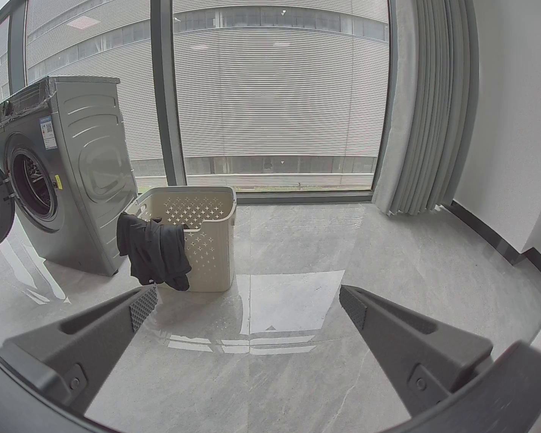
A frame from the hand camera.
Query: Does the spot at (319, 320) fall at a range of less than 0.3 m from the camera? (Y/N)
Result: N
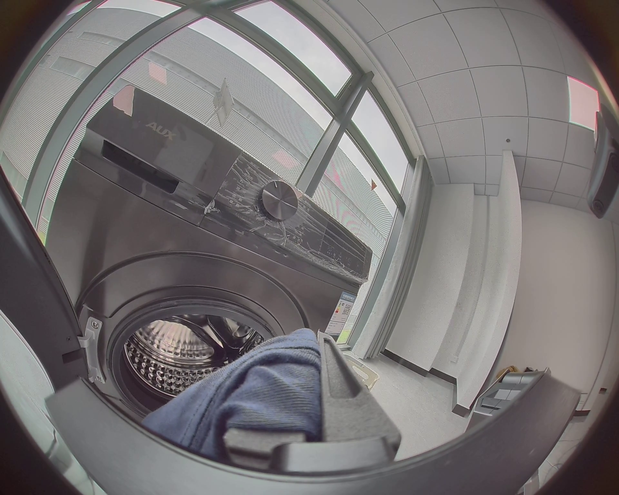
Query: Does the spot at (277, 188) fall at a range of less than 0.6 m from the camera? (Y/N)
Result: Y
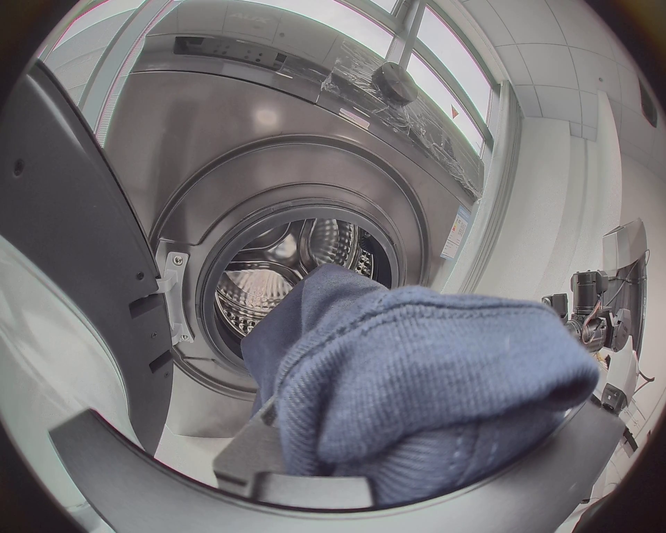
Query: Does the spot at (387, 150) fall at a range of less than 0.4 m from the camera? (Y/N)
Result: Y
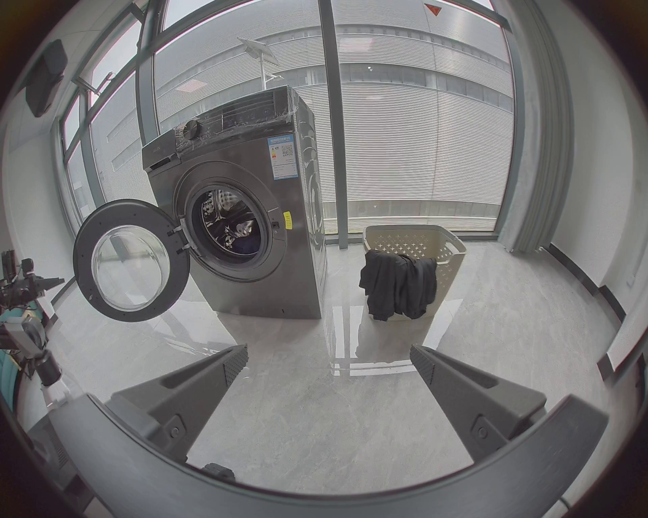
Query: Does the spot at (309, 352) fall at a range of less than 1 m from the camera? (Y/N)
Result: Y
